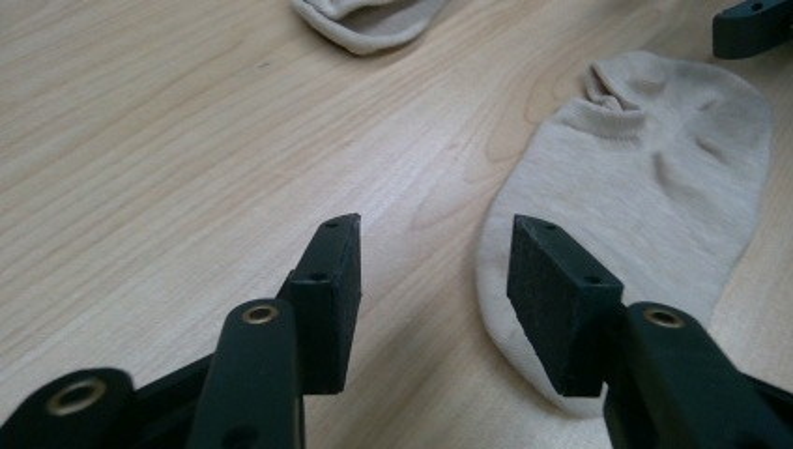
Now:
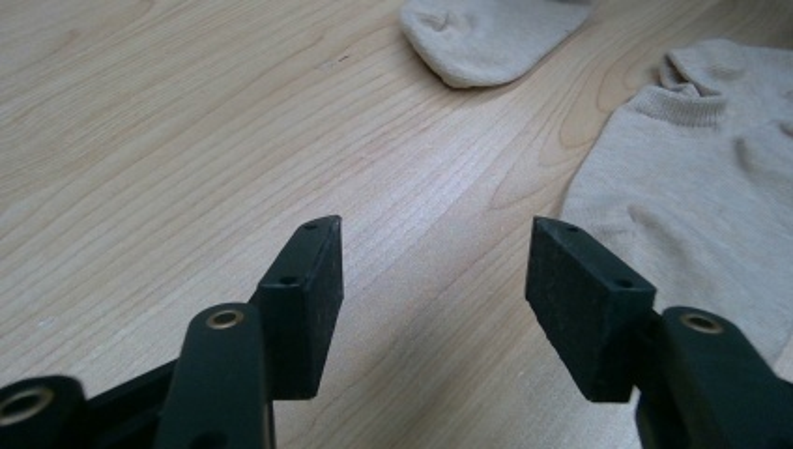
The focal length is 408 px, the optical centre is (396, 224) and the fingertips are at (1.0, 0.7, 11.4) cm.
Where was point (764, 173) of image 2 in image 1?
[680, 187]
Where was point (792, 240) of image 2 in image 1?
[703, 255]
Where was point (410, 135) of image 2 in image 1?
[331, 150]
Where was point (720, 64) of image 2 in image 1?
[642, 77]
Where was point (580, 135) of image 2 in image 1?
[507, 148]
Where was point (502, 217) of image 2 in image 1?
[423, 238]
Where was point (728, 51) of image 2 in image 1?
[649, 64]
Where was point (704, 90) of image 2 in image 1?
[625, 104]
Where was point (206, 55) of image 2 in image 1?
[110, 59]
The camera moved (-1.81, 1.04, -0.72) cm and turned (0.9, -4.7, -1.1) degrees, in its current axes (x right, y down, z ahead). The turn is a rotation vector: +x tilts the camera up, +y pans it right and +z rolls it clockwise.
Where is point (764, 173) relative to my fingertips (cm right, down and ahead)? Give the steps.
Same point in image 1: (680, 187)
Lens distortion: small
Corrected for the turn = (680, 187) rotated by (-0.9, 4.7, 1.1) degrees = (733, 197)
Parallax in x = 733 - 764 = -31 px
Pixels from centre = 733 - 396 = 337 px
Depth = (focal length · move right - pixels from centre · move ahead) / parallax = (408 · (-1.81) - 337 · (-0.72)) / (-31) = (-738.48 - (-242.64)) / (-31) = -495.84 / (-31) = 16.0 cm
Right of the camera ≈ 14.6 cm
Down from the camera ≈ -2.1 cm
From the fingertips = (right, down, depth) - fingertips = (14.6, -2.1, 16.0) - (1.0, 0.7, 11.4) = (13.6, -2.8, 4.6) cm
Would the fingertips close on that exact spot? no
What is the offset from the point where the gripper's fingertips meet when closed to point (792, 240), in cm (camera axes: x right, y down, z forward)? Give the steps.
Same point in image 1: (703, 255)
Lens distortion: small
Corrected for the turn = (703, 255) rotated by (-0.9, 4.7, 1.1) degrees = (759, 270)
Parallax in x = 759 - 792 = -33 px
Pixels from centre = 759 - 396 = 363 px
Depth = (focal length · move right - pixels from centre · move ahead) / parallax = (408 · (-1.81) - 363 · (-0.72)) / (-33) = (-738.48 - (-261.36)) / (-33) = -477.12 / (-33) = 14.5 cm
Right of the camera = (x - centre x) · depth / focal length = (792 - 396) · 14.5 / 408 = 14.1 cm
Down from the camera = (y - centre y) · depth / focal length = (240 - 224) · 14.5 / 408 = 0.6 cm
From the fingertips = (right, down, depth) - fingertips = (14.1, 0.6, 14.5) - (1.0, 0.7, 11.4) = (13.1, -0.1, 3.1) cm
Would the fingertips close on that exact spot? no
